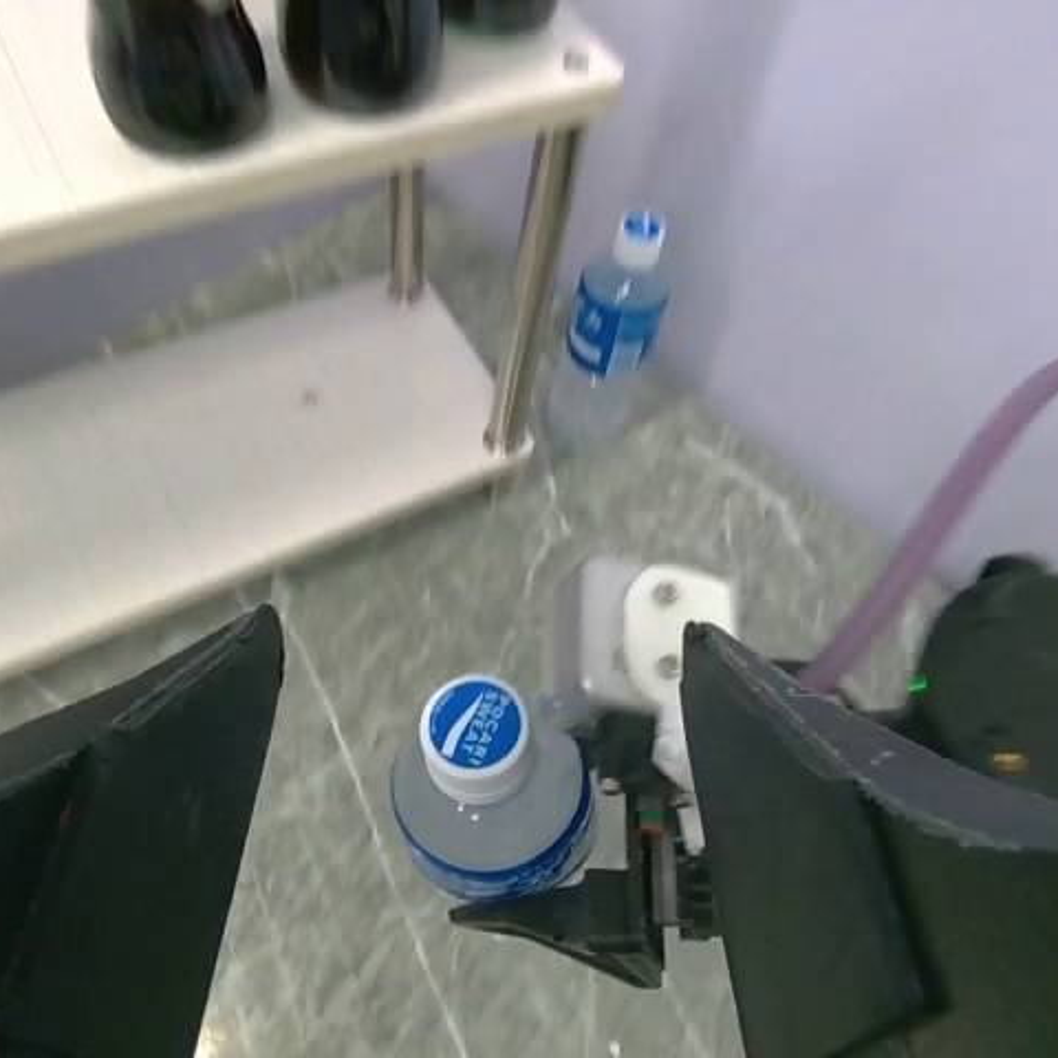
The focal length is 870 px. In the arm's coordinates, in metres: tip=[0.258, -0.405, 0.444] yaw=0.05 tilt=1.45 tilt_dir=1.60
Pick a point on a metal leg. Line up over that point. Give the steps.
Metal leg: pixel (554, 153)
Spot straight below the gripper: (433, 824)
Offset right in the picture ≈ 0.036 m
Offset up in the picture ≈ 0.308 m
Picture right, in the arm's axes = (cos(yaw), sin(yaw)) = (cos(0.05), sin(0.05)) = (0.999, 0.050)
Picture up, in the arm's axes = (-sin(yaw), cos(yaw)) = (-0.050, 0.999)
Move = offset right × picture right + offset up × picture up = 0.036 × (0.999, 0.050) + 0.308 × (-0.050, 0.999) = (0.021, 0.309) m
Goal = tip + move = (0.258, -0.405) + (0.021, 0.309) = (0.279, -0.096) m
Length of the move = √(0.021² + 0.309²) = 0.310 m
Lined up before moving (within 0.02 m)? 0.310 ≥ 0.02, so no
